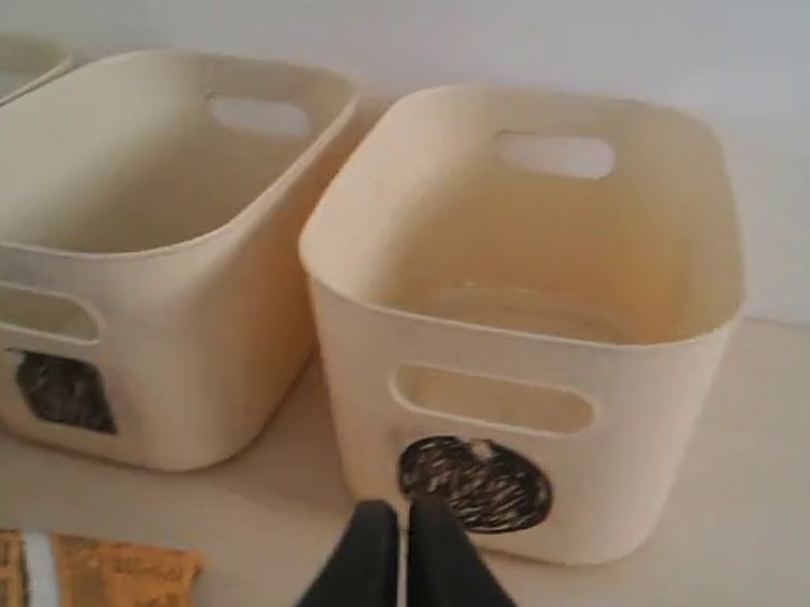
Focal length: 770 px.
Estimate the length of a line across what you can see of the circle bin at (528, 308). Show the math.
Actual size ≈ 17.4 cm
Opposite edges: (307, 223), (711, 380)
Size in the image = √((711 − 307)² + (380 − 223)²) = 433 px
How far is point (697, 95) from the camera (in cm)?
44.1
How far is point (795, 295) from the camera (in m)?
0.500
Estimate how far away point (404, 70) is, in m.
0.479
